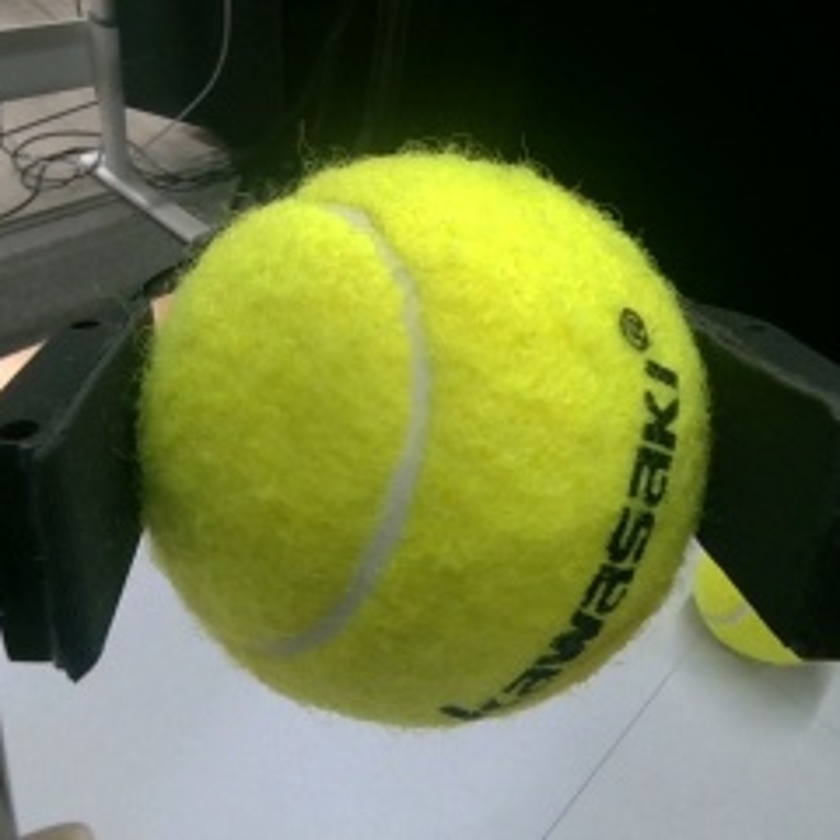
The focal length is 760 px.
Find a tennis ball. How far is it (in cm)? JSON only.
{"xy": [425, 390], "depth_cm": 5.8}
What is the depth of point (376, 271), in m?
0.061
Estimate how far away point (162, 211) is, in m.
1.850
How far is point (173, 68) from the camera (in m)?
1.887
